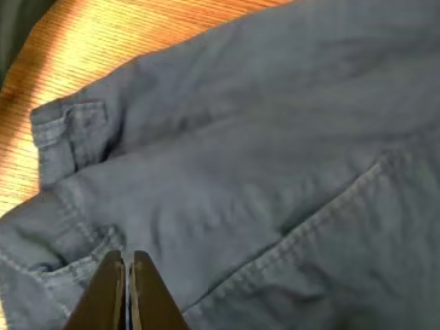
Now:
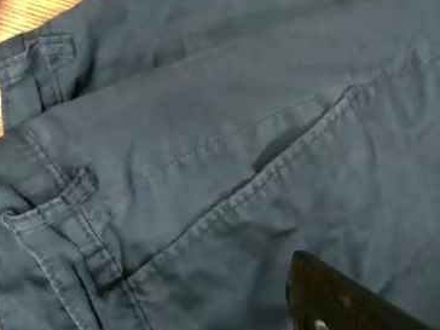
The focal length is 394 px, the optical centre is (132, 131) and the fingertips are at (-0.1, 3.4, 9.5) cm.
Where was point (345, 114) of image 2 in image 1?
[379, 179]
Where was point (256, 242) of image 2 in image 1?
[283, 307]
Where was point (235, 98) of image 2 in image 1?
[260, 162]
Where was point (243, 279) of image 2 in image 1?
out of view
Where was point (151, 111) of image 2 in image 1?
[177, 174]
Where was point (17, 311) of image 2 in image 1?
out of view
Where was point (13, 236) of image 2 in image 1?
[44, 290]
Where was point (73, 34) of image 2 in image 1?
[105, 100]
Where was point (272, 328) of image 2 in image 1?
out of view
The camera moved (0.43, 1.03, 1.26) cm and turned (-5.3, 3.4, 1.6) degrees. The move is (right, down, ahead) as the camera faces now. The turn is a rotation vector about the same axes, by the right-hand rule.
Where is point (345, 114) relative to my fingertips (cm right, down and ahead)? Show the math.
Same point in image 1: (379, 179)
Lens distortion: small, but the parallax is too slight for a reliable depth
Depth by eye ≈ 22.1 cm
Right of the camera ≈ 12.1 cm
Down from the camera ≈ -1.0 cm
Offset = (right, down, depth) - fingertips = (12.1, -1.0, 22.1) - (-0.1, 3.4, 9.5) = (12.2, -4.4, 12.6) cm
Would closing now pinch that exact spot? no
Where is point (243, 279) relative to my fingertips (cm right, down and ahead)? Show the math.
Same point in image 1: out of view, so can't triangulate
Depth by eye ≈ 21.0 cm
Right of the camera = (x - centre x) * depth / focal length = (243 - 132) * 21.0 / 394 = 5.9 cm
Down from the camera = (y - centre y) * depth / focal length = (279 - 131) * 21.0 / 394 = 7.9 cm
Offset = (right, down, depth) - fingertips = (5.9, 7.9, 21.0) - (-0.1, 3.4, 9.5) = (6.0, 4.5, 11.5) cm
Would closing now pinch that exact spot? no
